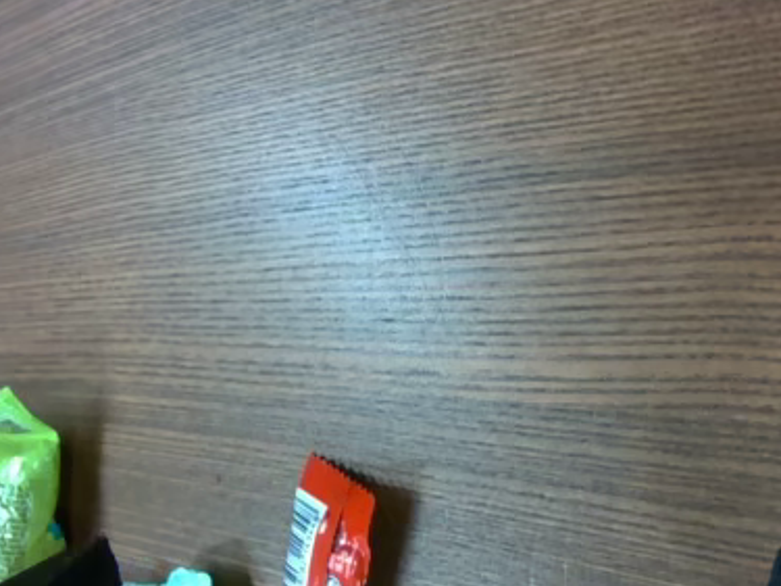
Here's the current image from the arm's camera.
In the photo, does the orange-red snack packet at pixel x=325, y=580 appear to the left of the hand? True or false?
True.
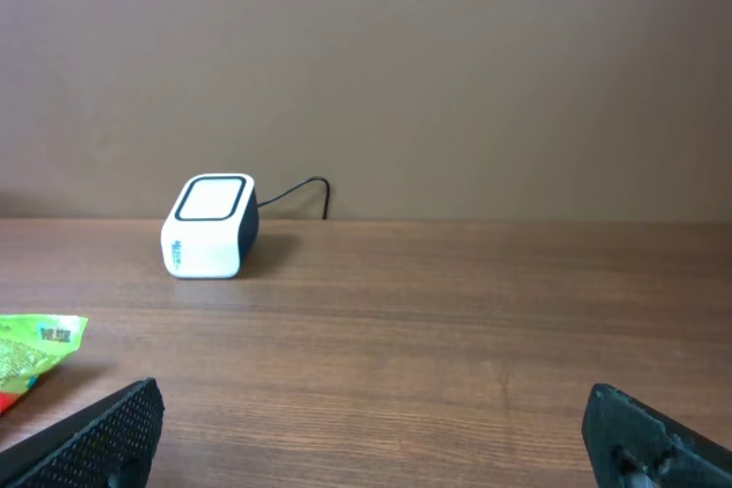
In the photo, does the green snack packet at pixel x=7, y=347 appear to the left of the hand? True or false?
True.
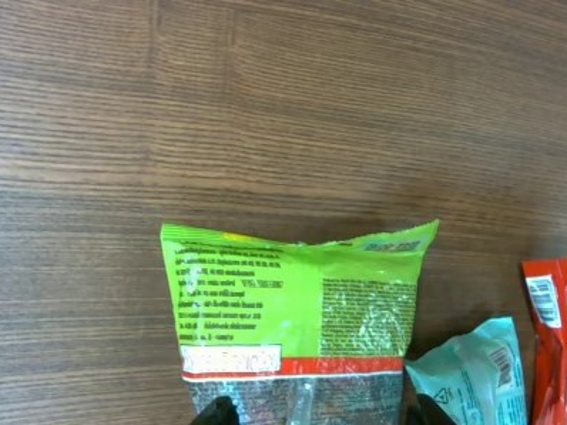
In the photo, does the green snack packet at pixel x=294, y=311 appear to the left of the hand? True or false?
True.
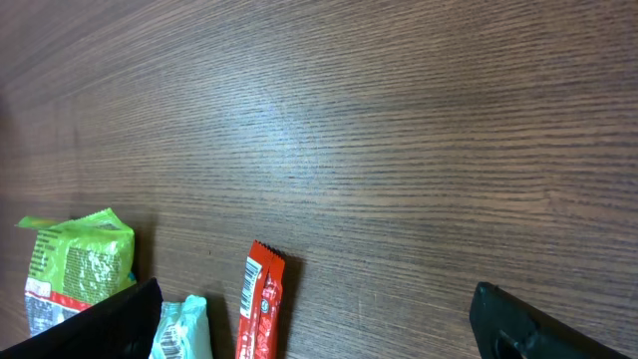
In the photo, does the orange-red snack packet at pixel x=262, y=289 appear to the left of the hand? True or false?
True.
